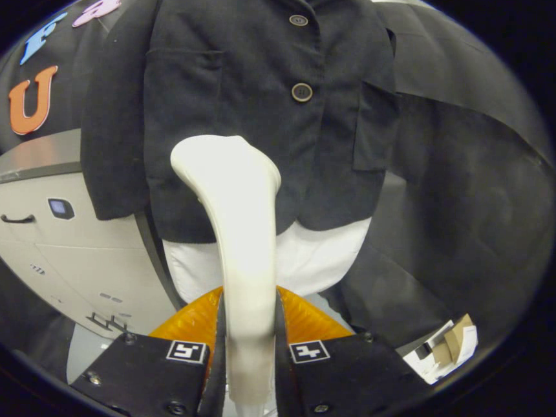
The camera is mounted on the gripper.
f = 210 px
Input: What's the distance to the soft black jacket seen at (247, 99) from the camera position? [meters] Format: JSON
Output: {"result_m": 0.170}
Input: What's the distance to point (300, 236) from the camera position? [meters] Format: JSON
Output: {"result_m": 0.284}
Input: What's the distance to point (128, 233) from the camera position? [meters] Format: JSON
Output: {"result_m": 0.219}
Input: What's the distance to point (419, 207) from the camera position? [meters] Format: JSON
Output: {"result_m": 0.686}
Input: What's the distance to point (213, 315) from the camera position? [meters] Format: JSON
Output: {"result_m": 0.093}
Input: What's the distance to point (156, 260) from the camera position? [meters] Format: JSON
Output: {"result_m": 0.256}
